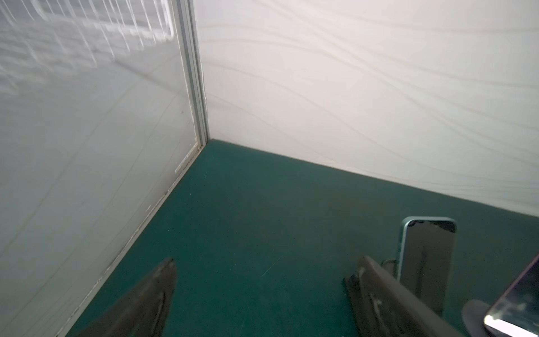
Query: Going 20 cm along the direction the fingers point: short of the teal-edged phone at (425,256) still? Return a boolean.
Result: false
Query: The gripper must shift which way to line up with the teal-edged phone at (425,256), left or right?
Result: Going by the photo, right.
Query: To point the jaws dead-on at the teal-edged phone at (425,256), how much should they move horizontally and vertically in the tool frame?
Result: Move 20.3 cm right and 11.7 cm down.
